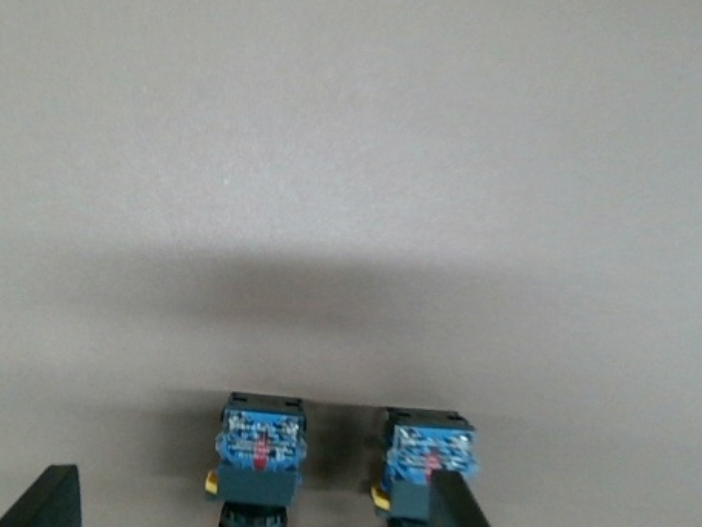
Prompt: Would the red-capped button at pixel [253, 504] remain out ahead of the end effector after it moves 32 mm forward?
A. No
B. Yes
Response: B

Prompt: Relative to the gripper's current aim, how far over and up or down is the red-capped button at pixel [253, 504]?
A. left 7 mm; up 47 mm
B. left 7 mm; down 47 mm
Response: B

